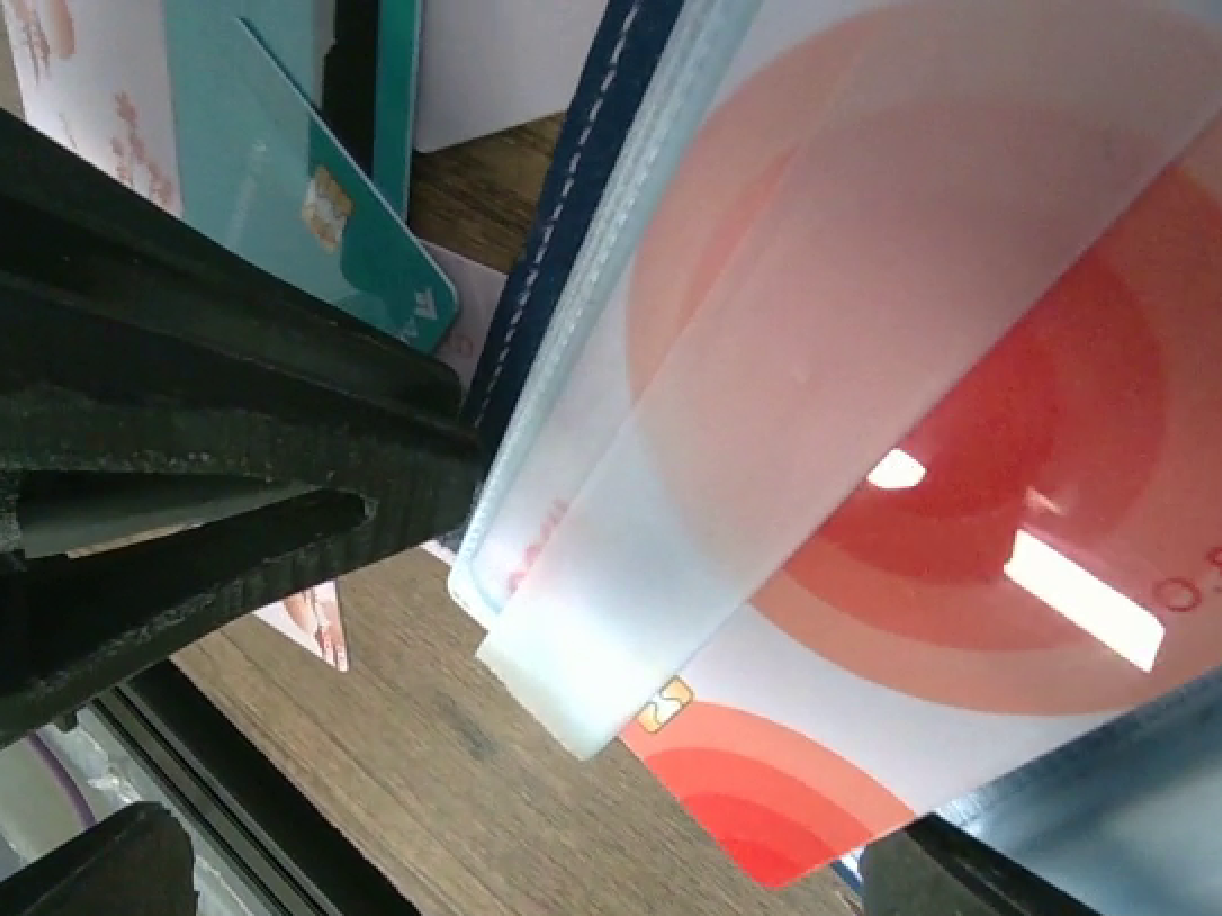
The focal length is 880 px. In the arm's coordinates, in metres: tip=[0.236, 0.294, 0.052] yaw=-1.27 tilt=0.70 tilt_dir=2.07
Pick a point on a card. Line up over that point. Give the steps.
Card: at (275, 190)
Where the gripper would land: (622, 762)
Error right in the image ~ -0.081 m
Error up in the image ~ 0.053 m
Image right, in the arm's axes = (cos(yaw), sin(yaw)) = (cos(-1.27), sin(-1.27)) = (0.296, -0.955)
Image up, in the arm's axes = (-sin(yaw), cos(yaw)) = (0.955, 0.296)
Move = error right * image right + error up * image up = -0.081 * (0.296, -0.955) + 0.053 * (0.955, 0.296) = (0.027, 0.093) m
Goal = tip + move = (0.236, 0.294) + (0.027, 0.093) = (0.263, 0.387) m
Length of the move = sqrt(0.027**2 + 0.093**2) = 0.097 m
Lined up before the move (within 0.02 m)? 0.097 >= 0.02, so no
